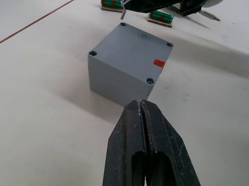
### I'd like the distance from the camera to the lid seen at (132, 46). I need it in mm. Roughly is fine. Just the number.
166

### Need to know if pixel (77, 87) is further from the camera than pixel (75, 146). Return a boolean.
True

### Give me the depth of pixel (103, 9). I need it in mm. Roughly is fine. Just the number.
298

### Judging by depth only, is pixel (43, 105) nearer to the viewer than pixel (165, 121)? Return a boolean.
False

### distance from camera to pixel (116, 49)? I need it in mm. Roughly is fine. Just the number.
159

### Estimate, in the real 3D scene, the distance from pixel (116, 49) to the lid seen at (132, 46). I need it in mm. Roughly is fine. Just the number.
18

